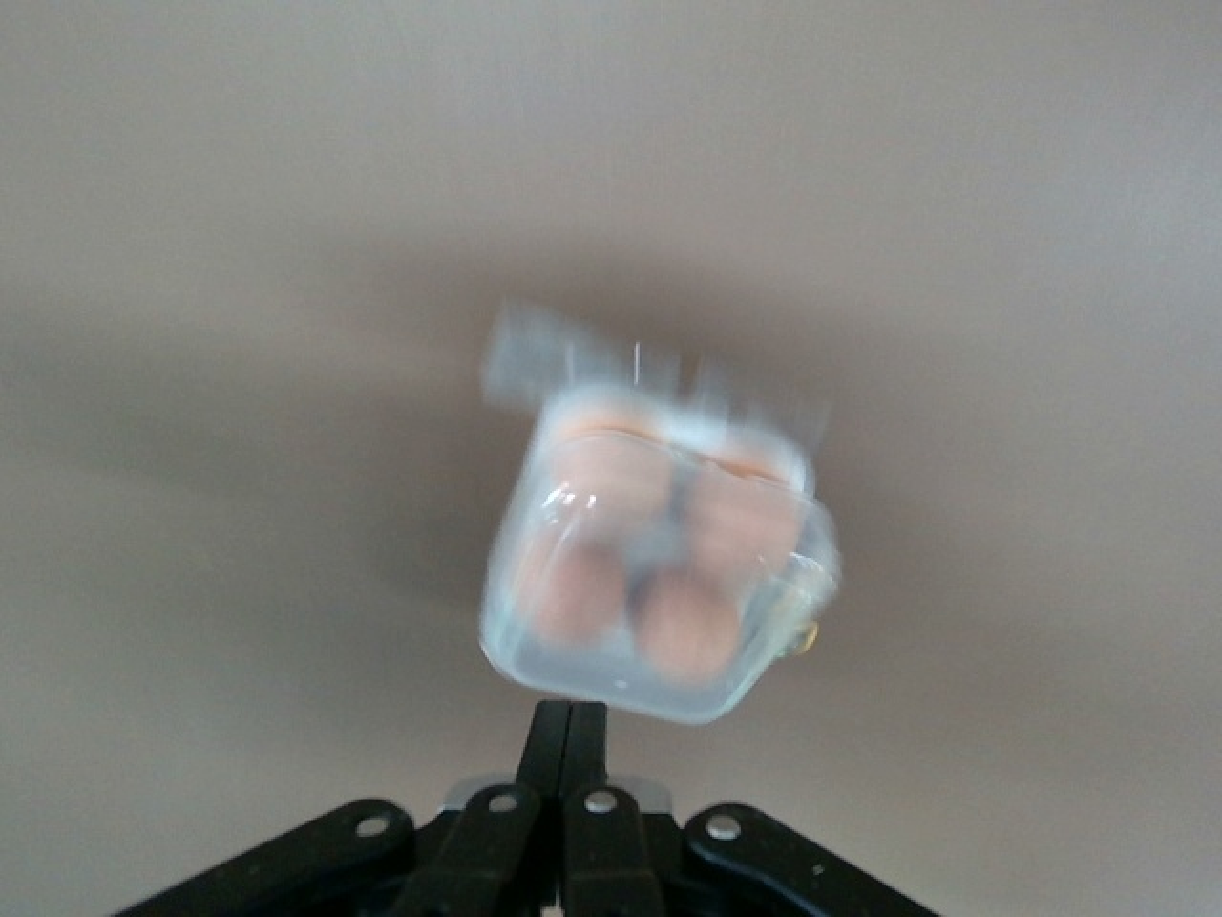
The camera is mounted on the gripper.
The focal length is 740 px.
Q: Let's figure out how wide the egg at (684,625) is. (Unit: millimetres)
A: 40
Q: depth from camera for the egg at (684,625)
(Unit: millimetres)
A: 260
